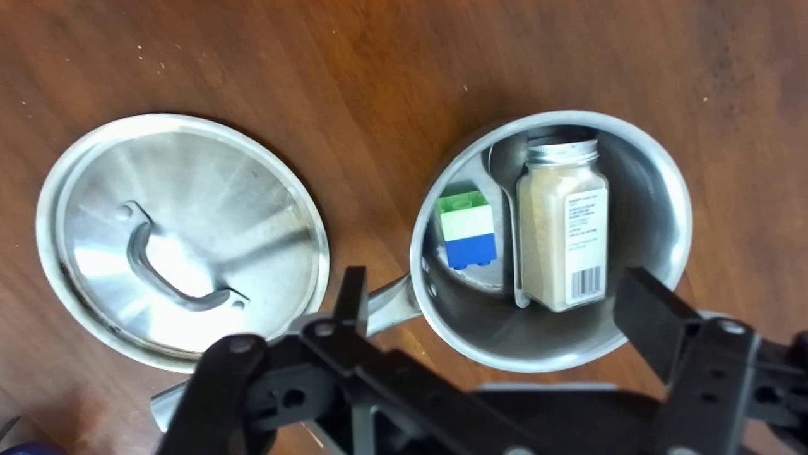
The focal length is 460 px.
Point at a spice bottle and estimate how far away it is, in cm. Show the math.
Location: (561, 234)
Edges: (561, 143), (561, 311)
Apparent size = 311 - 143 = 168 px
True size ~ 10.2 cm
Depth = focal length * true size / apparent size = 460 * 10.2 / 168 = 27.9 cm
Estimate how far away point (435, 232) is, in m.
0.31
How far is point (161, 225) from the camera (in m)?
0.31
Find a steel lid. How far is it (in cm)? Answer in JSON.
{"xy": [108, 266], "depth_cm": 32.8}
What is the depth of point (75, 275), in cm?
32.9
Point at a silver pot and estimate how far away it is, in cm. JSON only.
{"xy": [681, 208], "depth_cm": 24.9}
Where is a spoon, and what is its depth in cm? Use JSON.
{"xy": [512, 241], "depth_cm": 31.1}
